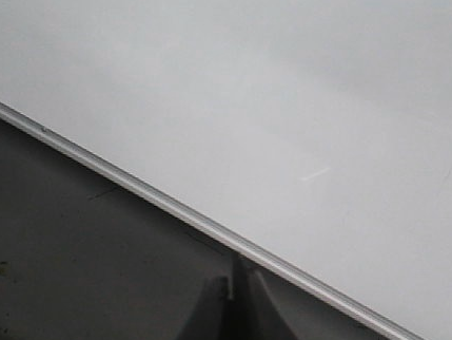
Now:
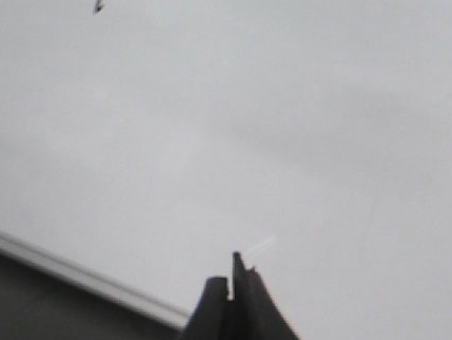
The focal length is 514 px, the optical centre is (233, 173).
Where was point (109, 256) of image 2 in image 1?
[176, 171]
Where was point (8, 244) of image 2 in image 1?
[82, 147]
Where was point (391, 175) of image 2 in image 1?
out of view
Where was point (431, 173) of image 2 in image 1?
out of view
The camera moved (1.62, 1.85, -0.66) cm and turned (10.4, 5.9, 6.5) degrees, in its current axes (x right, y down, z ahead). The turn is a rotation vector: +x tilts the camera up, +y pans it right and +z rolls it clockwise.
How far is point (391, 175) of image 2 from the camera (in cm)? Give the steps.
Match in image 1: out of view, so can't triangulate
Depth ≈ 37.5 cm
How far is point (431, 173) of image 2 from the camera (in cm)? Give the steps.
Match in image 1: out of view, so can't triangulate
Depth ≈ 36.5 cm
